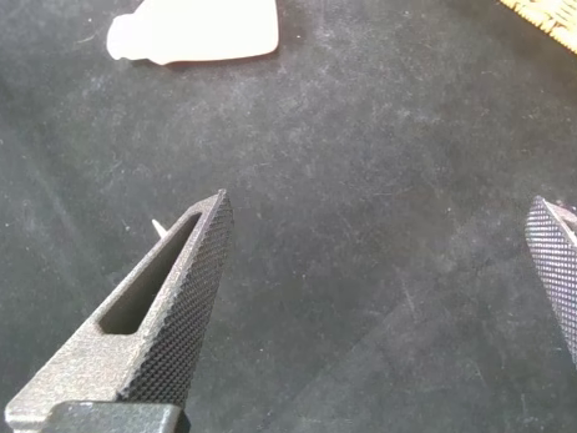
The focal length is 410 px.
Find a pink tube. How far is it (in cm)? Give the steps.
Position in the image: (196, 29)
Edges: (107, 32), (278, 32)
Size in the image = 278 - 107 = 171 px
True size ~ 12.1 cm
Distance = focal length * true size / size in the image = 410 * 12.1 / 171 = 29.0 cm
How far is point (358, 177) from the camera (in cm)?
25.7
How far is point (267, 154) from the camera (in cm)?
26.8
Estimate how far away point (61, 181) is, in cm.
27.5
